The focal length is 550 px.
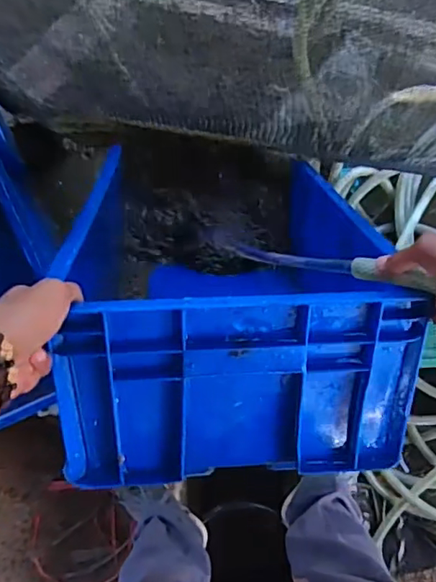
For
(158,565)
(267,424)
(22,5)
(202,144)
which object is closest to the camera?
(267,424)

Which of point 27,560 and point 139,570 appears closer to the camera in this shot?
point 139,570

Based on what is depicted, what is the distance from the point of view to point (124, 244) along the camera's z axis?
995mm

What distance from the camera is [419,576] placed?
3.899 feet

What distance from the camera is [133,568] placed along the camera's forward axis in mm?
800

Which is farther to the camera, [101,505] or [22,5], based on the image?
[101,505]

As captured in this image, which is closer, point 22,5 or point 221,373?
point 221,373

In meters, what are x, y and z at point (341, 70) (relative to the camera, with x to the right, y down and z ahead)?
(0.246, -0.432, 1.113)

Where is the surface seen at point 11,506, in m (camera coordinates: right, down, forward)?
(-0.496, 0.521, 1.299)

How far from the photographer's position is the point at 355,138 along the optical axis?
1206 mm

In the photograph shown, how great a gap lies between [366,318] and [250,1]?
957mm

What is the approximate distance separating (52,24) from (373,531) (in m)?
1.278

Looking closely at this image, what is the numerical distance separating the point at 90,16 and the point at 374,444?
1038mm

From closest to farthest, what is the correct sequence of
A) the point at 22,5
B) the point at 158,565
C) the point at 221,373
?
the point at 221,373 → the point at 158,565 → the point at 22,5

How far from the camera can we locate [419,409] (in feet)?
3.904

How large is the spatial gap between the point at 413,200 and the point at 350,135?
0.658 ft

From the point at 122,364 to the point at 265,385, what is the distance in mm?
124

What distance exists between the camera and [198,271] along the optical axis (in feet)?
3.053

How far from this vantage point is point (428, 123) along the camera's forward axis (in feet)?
4.043

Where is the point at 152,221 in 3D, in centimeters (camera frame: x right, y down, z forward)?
(-11.7, -12.1, 100.1)

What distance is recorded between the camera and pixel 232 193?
99.9 centimetres

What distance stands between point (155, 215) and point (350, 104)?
1.548 ft

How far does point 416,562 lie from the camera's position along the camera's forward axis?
119.1cm
